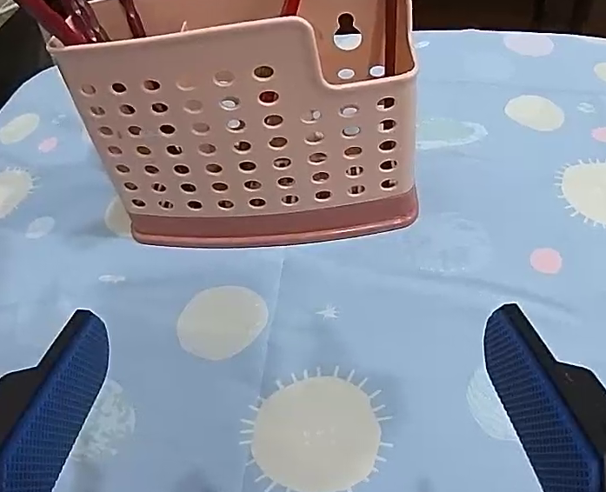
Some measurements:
Prompt: Work out how far pixel column 429, row 368 is from the camera's viewpoint. Use a full sentence.
Response: The estimated depth of pixel column 429, row 368 from the camera is 26.5 cm.

Prompt: Where along the depth axis is pixel column 205, row 169, counting from the camera? Use a full sentence.
Response: Pixel column 205, row 169 has a depth from the camera of 29.0 cm.

Prompt: Distance of pixel column 494, row 433 from camera < 10 cm? Write 1 for yes and 0 for no.
Response: 0

Prompt: Tell me the distance from the viewpoint to pixel column 137, row 13. Use a full sentence.
Response: Pixel column 137, row 13 sits 27.4 cm from the camera.

Prompt: Depth estimate for pixel column 129, row 397, please. Use a full sentence.
Response: The distance from the camera to pixel column 129, row 397 is 27.4 cm.

Prompt: How far is pixel column 309, row 377 away from pixel column 553, row 238? Use a full sentence.
Response: The actual distance between pixel column 309, row 377 and pixel column 553, row 238 is close to 16.6 cm.

Prompt: In this picture, how far from the camera is pixel column 553, row 238? Use a full sentence.
Response: Along the camera's viewing axis, pixel column 553, row 238 is 30.2 cm out.

Prompt: how far away is pixel column 309, row 377 from the camera in this shot
Use a full sentence.
Response: From where the picture was taken, pixel column 309, row 377 is about 27.2 cm away.

